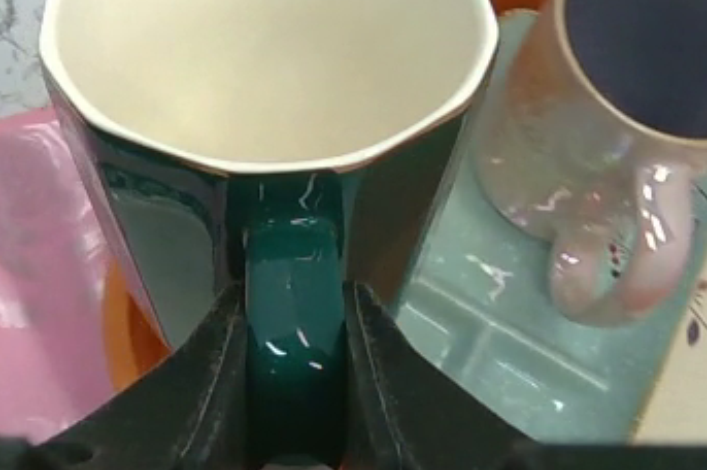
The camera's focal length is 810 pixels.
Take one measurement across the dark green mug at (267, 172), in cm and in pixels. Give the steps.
True span: about 7.5 cm
Opposite edges: (48, 85), (423, 234)
Span in the image = sqrt((423 - 48)^2 + (234 - 85)^2) = 404 px
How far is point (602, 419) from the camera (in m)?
0.319
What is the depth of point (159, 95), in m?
0.174
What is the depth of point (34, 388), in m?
0.409
